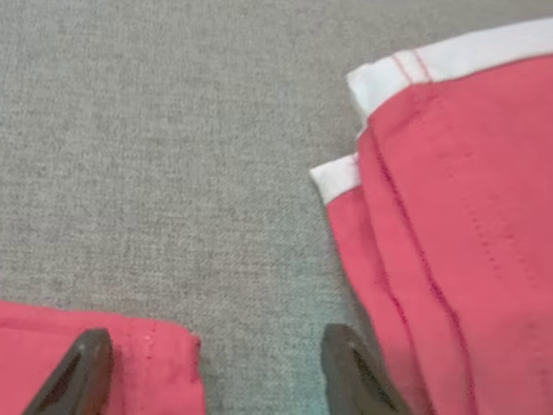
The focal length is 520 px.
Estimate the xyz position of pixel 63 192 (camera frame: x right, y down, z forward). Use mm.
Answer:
(-55, -4, 130)

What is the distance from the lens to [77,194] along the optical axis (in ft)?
0.43

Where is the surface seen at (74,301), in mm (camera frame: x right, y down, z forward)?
(-46, 21, 113)

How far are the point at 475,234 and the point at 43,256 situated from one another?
0.10 metres

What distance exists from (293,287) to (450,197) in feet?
0.13

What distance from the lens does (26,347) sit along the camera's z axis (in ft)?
0.33

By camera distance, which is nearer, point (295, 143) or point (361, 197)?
point (361, 197)

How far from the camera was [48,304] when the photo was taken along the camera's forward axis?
111 mm

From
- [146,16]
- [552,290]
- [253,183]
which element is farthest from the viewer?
[146,16]

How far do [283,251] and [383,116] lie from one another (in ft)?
0.13

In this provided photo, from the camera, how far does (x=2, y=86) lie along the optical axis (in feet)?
0.48

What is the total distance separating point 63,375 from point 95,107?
0.291 feet

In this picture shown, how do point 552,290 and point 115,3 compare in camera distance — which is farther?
point 115,3

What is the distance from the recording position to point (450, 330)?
103 mm

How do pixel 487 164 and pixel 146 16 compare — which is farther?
pixel 146 16

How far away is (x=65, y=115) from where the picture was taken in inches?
5.75

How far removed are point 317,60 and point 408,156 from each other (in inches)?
2.71

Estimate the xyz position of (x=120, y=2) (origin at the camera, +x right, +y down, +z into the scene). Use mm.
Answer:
(-54, -70, 186)

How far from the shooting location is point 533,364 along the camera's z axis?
9.7 cm

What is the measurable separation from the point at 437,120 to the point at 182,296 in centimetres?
7.3

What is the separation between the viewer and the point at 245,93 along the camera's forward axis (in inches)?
6.58

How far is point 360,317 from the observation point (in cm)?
12.8

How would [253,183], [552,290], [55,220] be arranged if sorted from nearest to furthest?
1. [552,290]
2. [55,220]
3. [253,183]
